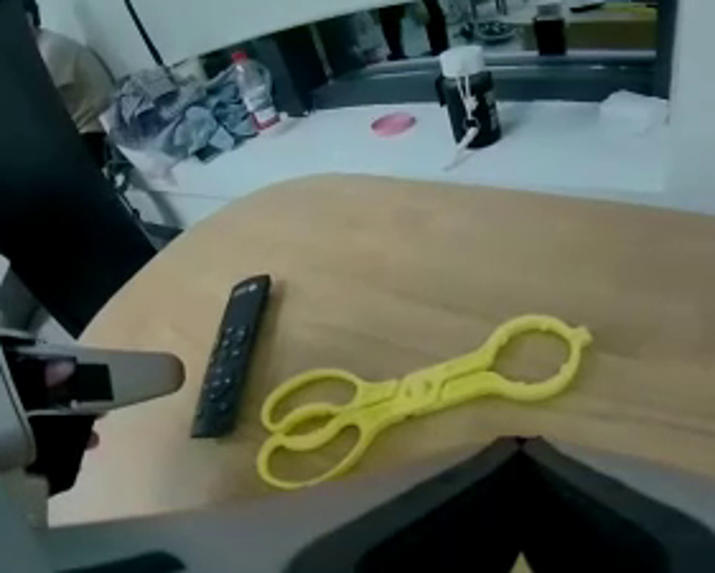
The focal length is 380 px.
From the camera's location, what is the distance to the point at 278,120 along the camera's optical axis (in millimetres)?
962

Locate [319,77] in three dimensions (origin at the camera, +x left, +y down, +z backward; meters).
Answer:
(0.133, -0.552, -1.010)

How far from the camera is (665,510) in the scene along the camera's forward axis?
0.175 ft

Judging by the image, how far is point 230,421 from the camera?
0.28m

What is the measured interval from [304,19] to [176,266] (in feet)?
1.85

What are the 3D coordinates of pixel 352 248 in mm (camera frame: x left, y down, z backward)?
(6, -37, -392)

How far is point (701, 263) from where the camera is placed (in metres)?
0.21

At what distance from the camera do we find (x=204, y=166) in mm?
1061

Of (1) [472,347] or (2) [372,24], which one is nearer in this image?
(1) [472,347]

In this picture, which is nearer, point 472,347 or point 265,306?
point 472,347

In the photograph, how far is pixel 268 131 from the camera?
1.04m

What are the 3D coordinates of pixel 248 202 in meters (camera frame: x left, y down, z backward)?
(0.157, -0.114, -0.570)

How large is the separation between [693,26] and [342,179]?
1.457ft

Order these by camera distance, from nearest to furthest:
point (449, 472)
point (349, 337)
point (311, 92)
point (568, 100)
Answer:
point (449, 472)
point (349, 337)
point (568, 100)
point (311, 92)

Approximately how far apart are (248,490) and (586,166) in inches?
20.21

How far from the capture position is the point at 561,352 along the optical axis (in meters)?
0.22

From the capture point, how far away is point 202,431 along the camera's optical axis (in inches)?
11.42

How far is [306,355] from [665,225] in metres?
0.32

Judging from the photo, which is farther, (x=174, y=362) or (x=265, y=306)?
(x=265, y=306)

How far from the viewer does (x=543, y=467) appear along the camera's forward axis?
3.27 inches

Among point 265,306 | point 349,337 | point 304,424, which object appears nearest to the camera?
point 304,424

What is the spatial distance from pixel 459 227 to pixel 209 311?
263 mm

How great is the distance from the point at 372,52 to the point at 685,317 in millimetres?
1209
